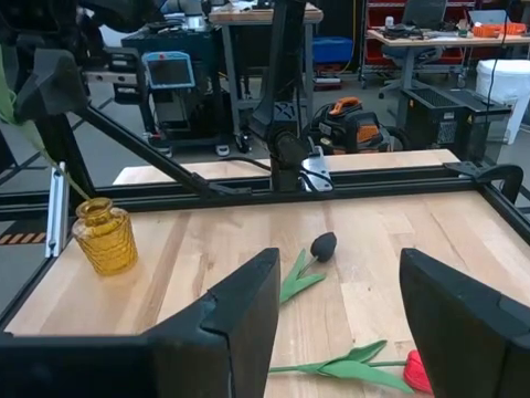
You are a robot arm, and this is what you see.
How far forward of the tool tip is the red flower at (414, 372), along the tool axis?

6.9 in

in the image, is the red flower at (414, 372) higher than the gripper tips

no

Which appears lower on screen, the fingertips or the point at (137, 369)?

the point at (137, 369)

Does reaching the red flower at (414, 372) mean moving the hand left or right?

right

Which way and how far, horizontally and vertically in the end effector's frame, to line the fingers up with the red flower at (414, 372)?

3.8 in to the right, 9.0 in down

